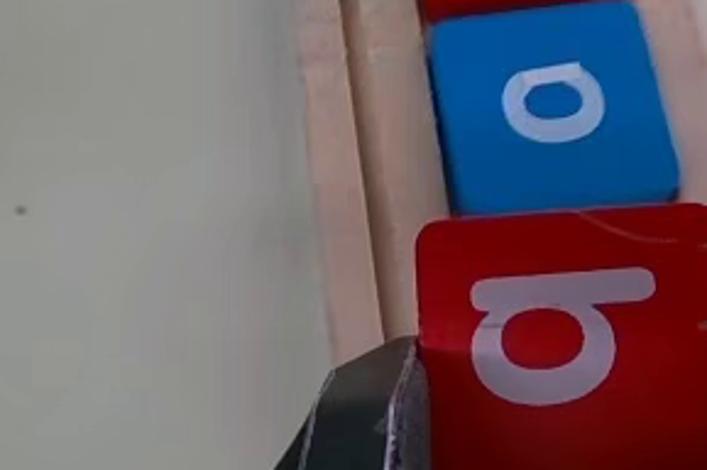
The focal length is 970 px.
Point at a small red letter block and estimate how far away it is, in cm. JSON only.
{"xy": [576, 326], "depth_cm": 9.5}
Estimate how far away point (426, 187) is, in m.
0.133
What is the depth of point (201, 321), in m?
0.131
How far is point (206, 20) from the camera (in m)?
0.146
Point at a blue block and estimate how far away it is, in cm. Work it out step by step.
Position in the image: (554, 123)
Edges: (438, 126), (659, 97)
Size in pixels = sqrt((659 - 438)^2 + (126 - 97)^2) = 223 px
Real size ≈ 3.1 cm
Distance from the camera = focal length * real size / size in pixels = 970 * 3.1 / 223 = 13.5 cm
